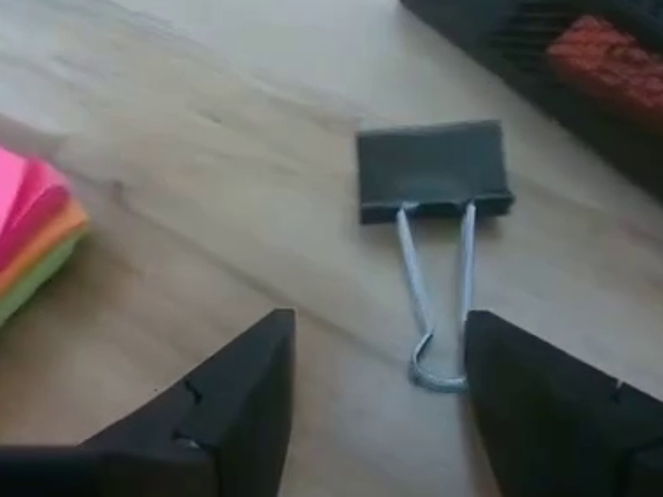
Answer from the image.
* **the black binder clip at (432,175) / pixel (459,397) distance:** 49mm
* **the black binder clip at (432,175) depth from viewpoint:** 130mm
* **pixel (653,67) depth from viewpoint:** 125mm
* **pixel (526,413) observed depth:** 81mm
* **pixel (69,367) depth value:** 123mm
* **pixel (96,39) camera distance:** 173mm
